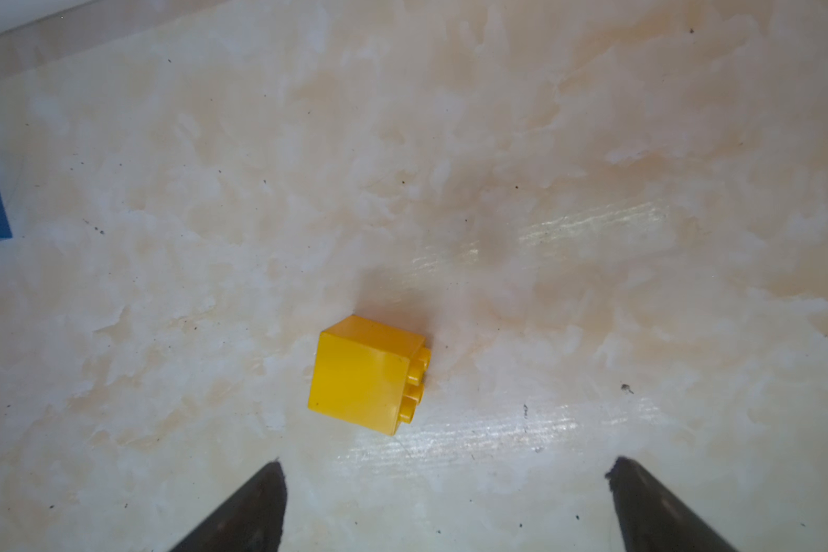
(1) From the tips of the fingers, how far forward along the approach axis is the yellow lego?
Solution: About 0.050m
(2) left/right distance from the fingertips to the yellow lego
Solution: Left: 0.028m
